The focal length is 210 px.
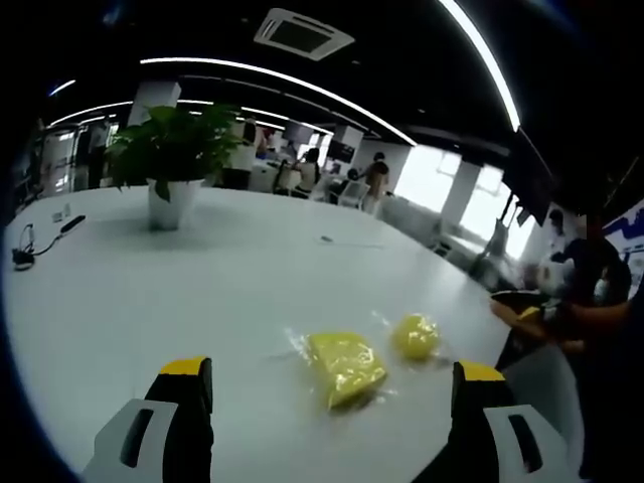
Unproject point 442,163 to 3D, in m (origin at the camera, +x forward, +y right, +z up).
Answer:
(4.367, 2.703, 2.432)

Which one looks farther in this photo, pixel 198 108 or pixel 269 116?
pixel 269 116

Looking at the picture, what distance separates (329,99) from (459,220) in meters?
4.11

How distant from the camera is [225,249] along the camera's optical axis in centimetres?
42.9

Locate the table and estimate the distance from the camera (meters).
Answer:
(181, 292), 0.269 meters

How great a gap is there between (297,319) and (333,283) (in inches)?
5.98

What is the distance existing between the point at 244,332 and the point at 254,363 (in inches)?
2.03

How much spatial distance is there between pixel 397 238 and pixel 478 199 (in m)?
4.17

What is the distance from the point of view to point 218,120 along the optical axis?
1.186 ft

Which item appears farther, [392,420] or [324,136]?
[324,136]

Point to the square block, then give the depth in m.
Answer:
(345,365), 0.214 m

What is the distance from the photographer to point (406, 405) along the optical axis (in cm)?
22.1

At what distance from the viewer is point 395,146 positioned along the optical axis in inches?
209.35

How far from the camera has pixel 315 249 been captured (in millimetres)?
588

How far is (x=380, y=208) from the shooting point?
1.50m

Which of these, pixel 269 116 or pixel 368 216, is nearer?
pixel 368 216

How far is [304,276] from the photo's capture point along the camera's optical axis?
441mm

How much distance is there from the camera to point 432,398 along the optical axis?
23.7cm

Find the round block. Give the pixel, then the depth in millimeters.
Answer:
(416, 335), 302 millimeters

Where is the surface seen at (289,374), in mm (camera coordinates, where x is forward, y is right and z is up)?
(225, -52, -134)

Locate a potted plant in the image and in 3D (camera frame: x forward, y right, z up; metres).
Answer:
(173, 161), at (0.324, -0.341, 0.215)
